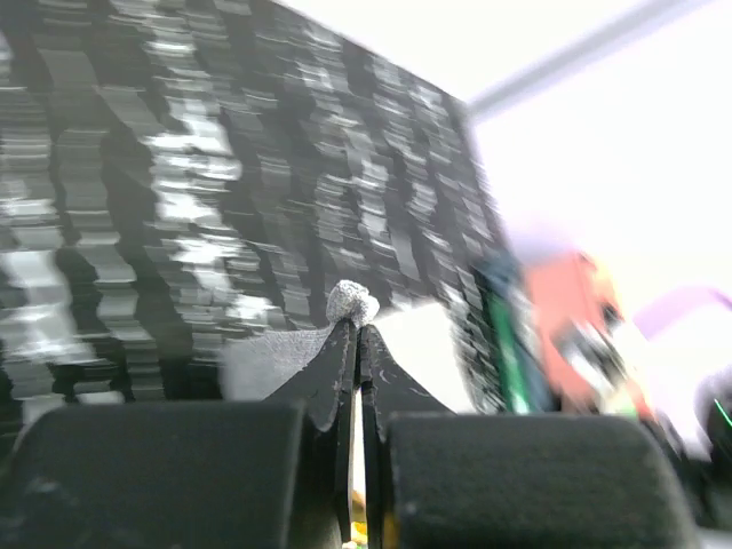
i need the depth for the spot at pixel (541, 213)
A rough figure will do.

Estimated at 31 in.

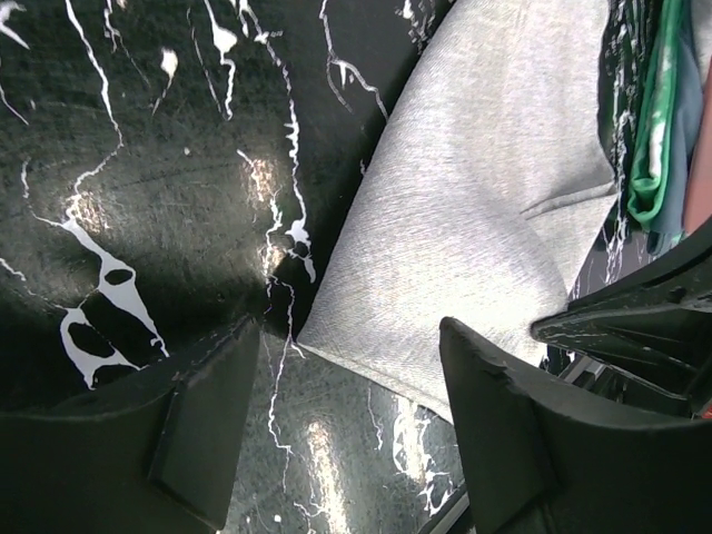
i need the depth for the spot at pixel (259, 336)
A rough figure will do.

Estimated at 6 in.

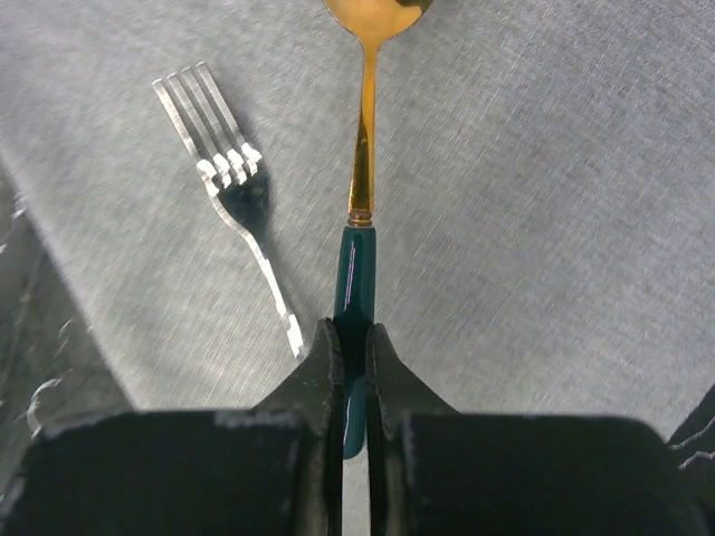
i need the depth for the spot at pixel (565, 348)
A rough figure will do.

Estimated at 7 in.

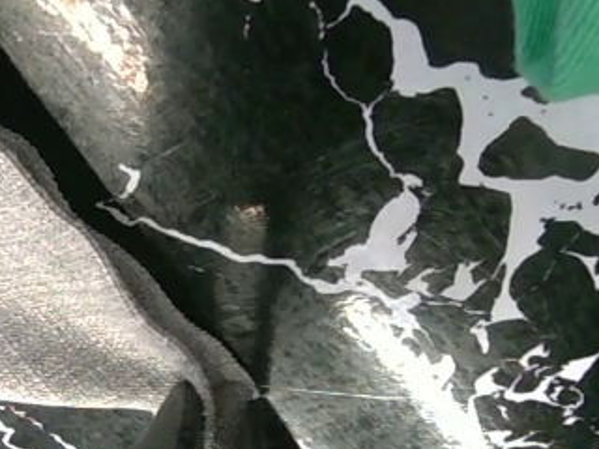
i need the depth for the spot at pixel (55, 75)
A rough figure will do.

Estimated at 4 in.

